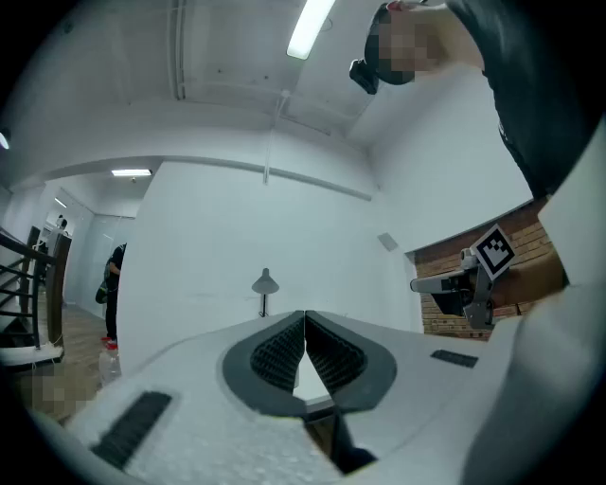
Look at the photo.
The estimated depth of pixel (x=258, y=188) from the camera is 1.21 m.
Comparing pixel (x=381, y=332) and pixel (x=294, y=273), the more distant object is pixel (x=294, y=273).
Comparing pixel (x=373, y=265) with pixel (x=212, y=187), the nearer to the camera is pixel (x=212, y=187).
Relative to the camera, pixel (x=381, y=286) sits at a depth of 1.29 m.
Pixel (x=289, y=134) has a depth from the camera of 1.57 m.
